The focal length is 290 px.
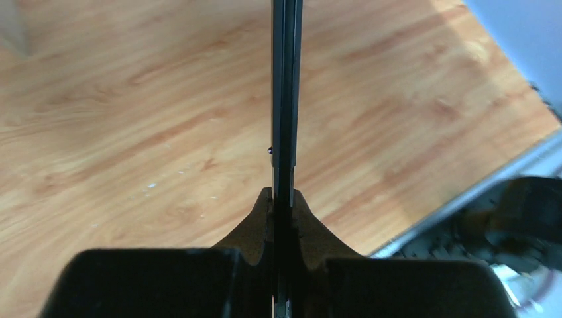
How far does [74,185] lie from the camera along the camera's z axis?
353 millimetres

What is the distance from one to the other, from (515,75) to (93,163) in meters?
0.647

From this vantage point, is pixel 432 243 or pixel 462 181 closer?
pixel 432 243

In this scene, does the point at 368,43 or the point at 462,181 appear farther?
the point at 368,43

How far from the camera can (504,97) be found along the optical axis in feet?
1.478

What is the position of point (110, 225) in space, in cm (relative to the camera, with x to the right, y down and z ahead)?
(-21.4, 7.8, 34.5)

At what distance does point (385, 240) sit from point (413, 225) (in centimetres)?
4.4

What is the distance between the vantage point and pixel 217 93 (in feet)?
1.323

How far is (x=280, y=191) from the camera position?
9.7cm

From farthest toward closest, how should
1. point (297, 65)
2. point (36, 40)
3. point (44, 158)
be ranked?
point (36, 40), point (44, 158), point (297, 65)

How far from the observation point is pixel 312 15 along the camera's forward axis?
45.3cm

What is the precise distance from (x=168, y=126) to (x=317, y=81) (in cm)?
22.1

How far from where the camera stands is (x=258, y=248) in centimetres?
7.7

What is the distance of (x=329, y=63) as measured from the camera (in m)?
0.434

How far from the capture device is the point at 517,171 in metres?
0.418

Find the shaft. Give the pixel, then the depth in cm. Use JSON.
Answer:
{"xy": [286, 99], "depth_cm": 7.8}

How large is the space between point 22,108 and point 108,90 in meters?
0.107

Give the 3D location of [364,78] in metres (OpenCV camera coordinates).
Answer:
(0.118, -0.126, 0.433)
